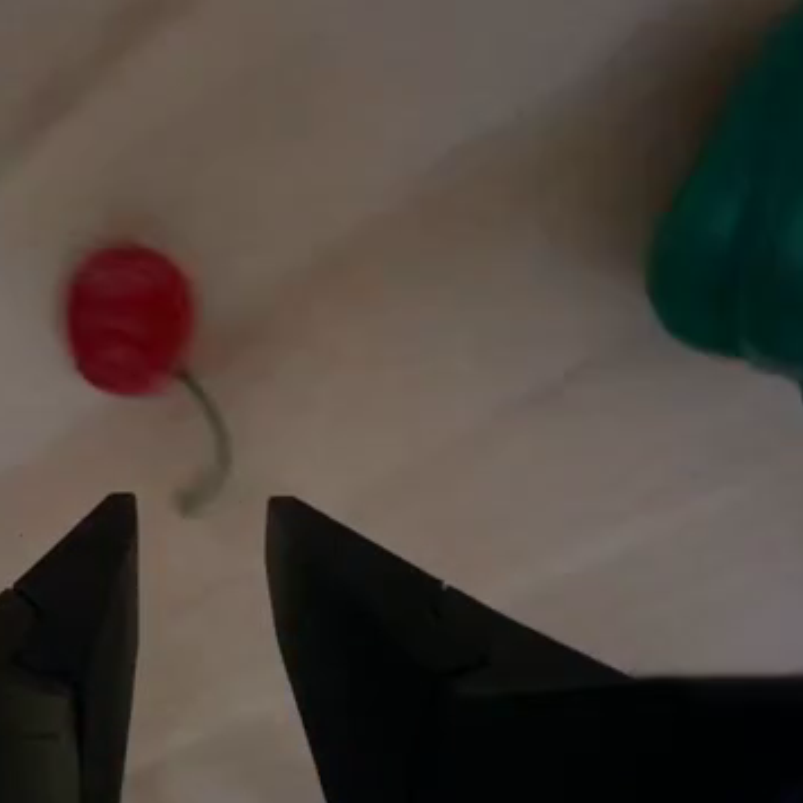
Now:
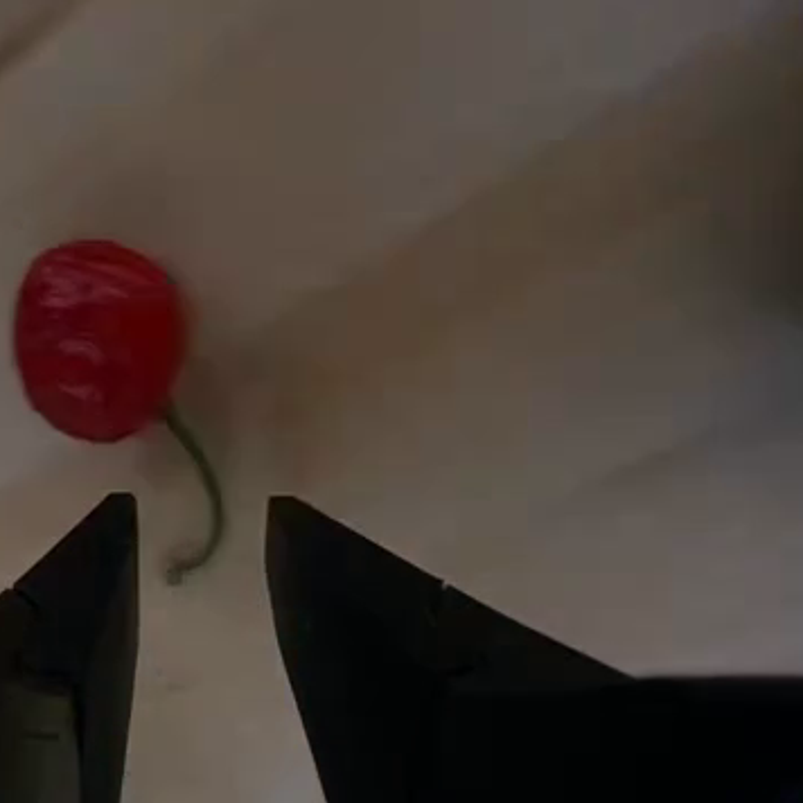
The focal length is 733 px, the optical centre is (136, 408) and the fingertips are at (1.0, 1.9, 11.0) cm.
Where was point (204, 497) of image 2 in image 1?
[210, 438]
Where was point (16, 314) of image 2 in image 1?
[67, 300]
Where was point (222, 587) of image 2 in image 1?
[227, 524]
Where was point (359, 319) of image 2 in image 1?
[321, 290]
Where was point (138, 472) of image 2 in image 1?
[158, 419]
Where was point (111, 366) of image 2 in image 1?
[139, 339]
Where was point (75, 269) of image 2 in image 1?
[112, 269]
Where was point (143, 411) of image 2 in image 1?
[162, 372]
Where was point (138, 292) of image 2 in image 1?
[157, 283]
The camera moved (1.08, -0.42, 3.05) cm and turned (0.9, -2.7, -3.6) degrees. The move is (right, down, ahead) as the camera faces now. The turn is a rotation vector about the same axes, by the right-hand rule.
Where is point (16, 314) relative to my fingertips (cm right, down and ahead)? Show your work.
In image 1: (67, 300)
Lens distortion: small
With the camera's turn undone = (67, 300) rotated by (-0.9, 2.7, 3.6) degrees = (108, 309)
Parallax in x = 108 - 16 = 92 px
Pixels from centre = 108 - 136 = -28 px
Depth = (focal length * move right - pixels from centre * move ahead) / parallax = (733 * 1.08 - (-28) * 3.05) / 92 = (791.64 - (-85.4)) / 92 = 877.04 / 92 = 9.5 cm
Right of the camera = (x - centre x) * depth / focal length = (16 - 136) * 9.5 / 733 = -1.6 cm
Down from the camera = (y - centre y) * depth / focal length = (314 - 408) * 9.5 / 733 = -1.2 cm
From the fingertips = (right, down, depth) - fingertips = (-1.6, -1.2, 9.5) - (1.0, 1.9, 11.0) = (-2.6, -3.1, -1.5) cm
If I closed now, would that point be between the fingertips? no
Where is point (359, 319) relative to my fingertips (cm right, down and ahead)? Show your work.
In image 1: (321, 290)
Lens distortion: small
With the camera's turn undone = (321, 290) rotated by (-0.9, 2.7, 3.6) degrees = (365, 313)
Parallax in x = 365 - 359 = 6 px, too small to triangulate
Depth: about 9.9 cm
Right of the camera = (x - centre x) * depth / focal length = (359 - 136) * 9.9 / 733 = 3.0 cm
Down from the camera = (y - centre y) * depth / focal length = (319 - 408) * 9.9 / 733 = -1.2 cm
From the fingertips = (right, down, depth) - fingertips = (3.0, -1.2, 9.9) - (1.0, 1.9, 11.0) = (2.0, -3.1, -1.1) cm
If I closed now, would that point be between the fingertips? no
